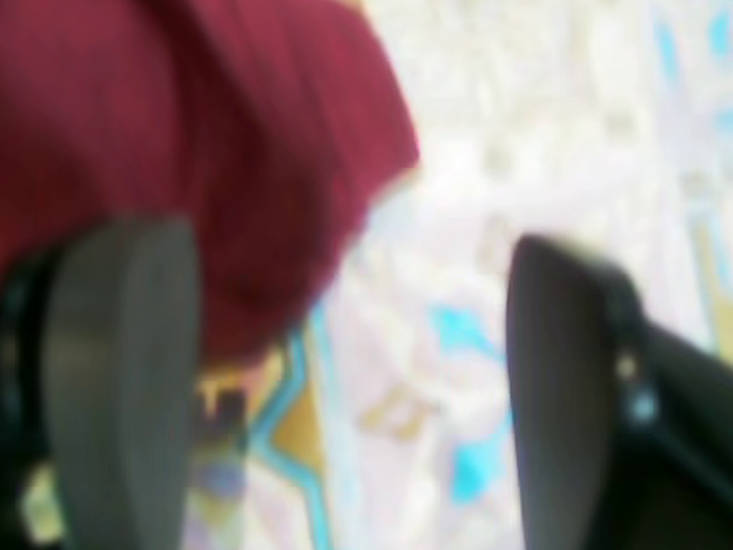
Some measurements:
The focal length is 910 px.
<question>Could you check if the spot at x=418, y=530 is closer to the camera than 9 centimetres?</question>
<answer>no</answer>
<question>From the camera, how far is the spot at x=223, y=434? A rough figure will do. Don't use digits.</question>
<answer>twenty centimetres</answer>
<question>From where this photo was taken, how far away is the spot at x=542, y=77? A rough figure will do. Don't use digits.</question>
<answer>twenty-two centimetres</answer>
